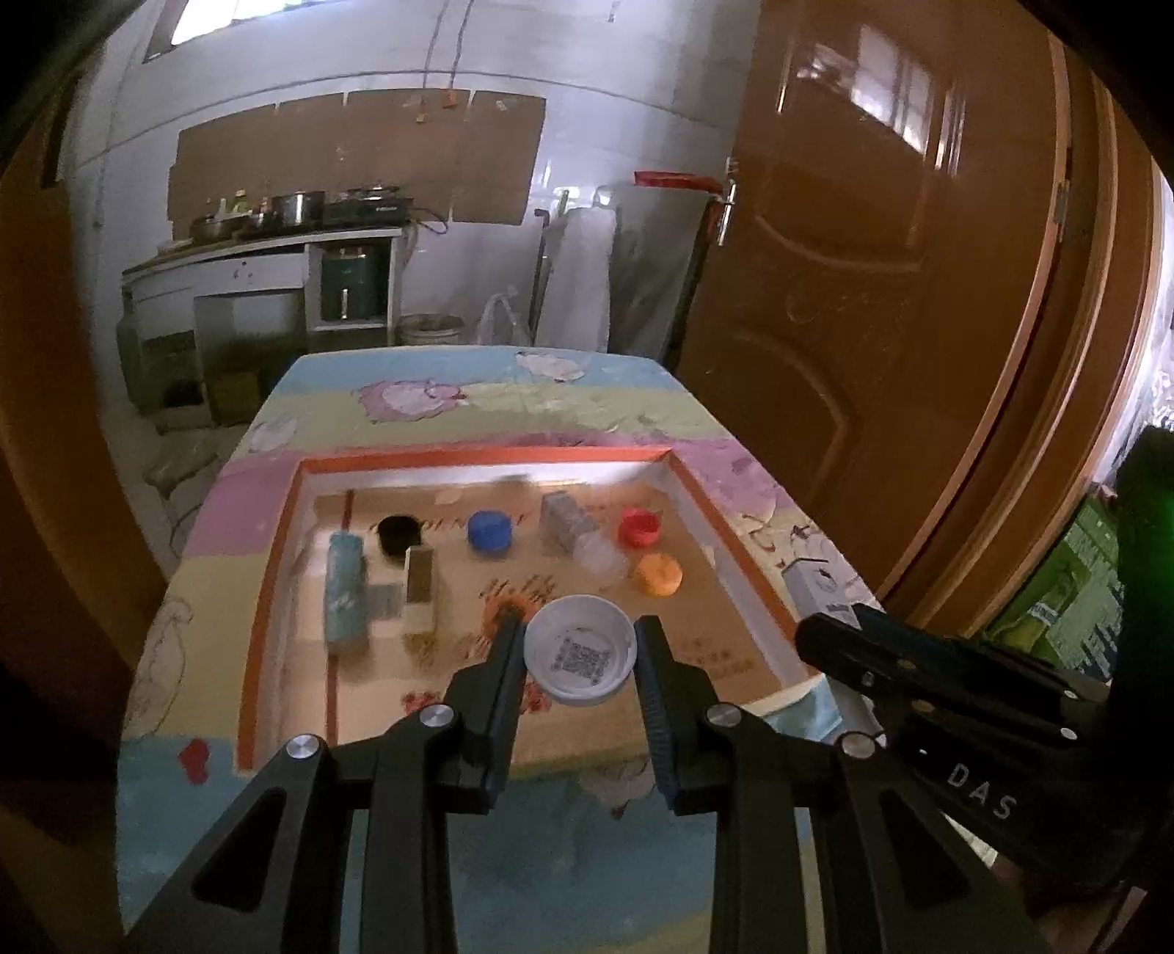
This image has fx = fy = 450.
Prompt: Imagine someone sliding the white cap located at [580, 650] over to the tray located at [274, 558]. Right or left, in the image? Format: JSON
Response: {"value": "left"}

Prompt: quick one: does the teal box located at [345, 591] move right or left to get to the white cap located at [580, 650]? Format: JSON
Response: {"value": "right"}

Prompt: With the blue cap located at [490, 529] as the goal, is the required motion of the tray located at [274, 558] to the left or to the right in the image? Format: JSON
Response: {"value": "right"}

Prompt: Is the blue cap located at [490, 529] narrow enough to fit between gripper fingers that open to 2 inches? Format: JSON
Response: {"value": true}

